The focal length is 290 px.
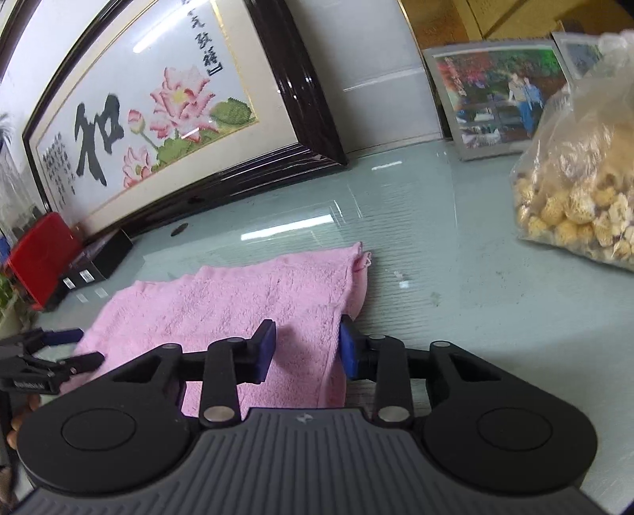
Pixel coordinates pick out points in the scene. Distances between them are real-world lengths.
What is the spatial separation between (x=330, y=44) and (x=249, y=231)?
0.28 meters

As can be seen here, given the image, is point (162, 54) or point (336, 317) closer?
point (336, 317)

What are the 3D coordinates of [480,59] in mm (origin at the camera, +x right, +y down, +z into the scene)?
(194, -225, 231)

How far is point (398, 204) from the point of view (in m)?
0.26

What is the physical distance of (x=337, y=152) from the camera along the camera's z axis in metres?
0.34

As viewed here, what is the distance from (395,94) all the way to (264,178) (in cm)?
21.5

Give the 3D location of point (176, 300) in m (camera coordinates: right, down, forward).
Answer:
(-0.114, 0.036, 0.238)

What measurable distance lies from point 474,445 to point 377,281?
156 millimetres

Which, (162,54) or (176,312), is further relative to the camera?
(162,54)

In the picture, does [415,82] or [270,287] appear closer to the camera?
[270,287]

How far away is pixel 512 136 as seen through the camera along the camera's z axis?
0.778ft

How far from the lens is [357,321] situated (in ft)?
0.56

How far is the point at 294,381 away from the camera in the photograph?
0.427 ft

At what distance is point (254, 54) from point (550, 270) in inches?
15.10

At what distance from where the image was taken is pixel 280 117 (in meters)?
0.34

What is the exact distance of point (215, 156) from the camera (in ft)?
1.30

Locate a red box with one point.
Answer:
(39, 254)

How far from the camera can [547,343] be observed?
10.9cm
